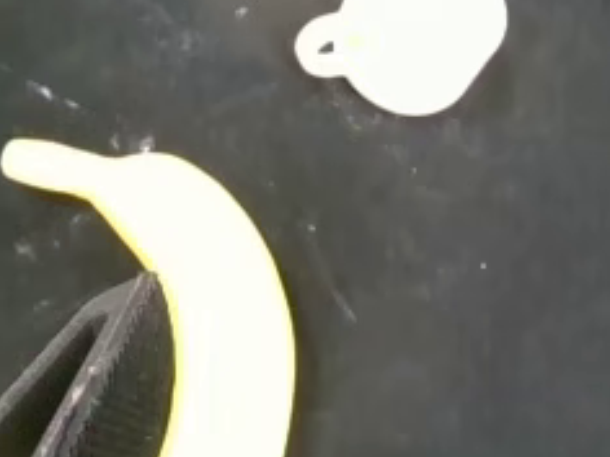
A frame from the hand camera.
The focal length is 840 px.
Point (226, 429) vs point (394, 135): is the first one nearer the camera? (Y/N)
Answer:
Y
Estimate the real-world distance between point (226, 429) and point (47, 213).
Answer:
9.3 centimeters
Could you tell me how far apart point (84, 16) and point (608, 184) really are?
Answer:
20.4 centimeters
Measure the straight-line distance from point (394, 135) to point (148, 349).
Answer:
21.8 centimeters
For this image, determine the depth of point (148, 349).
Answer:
10.7 centimeters
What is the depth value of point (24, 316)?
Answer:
25.8 centimeters
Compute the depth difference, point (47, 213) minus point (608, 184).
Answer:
-5.4 centimeters
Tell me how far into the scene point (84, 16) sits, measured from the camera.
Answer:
30.4 centimeters
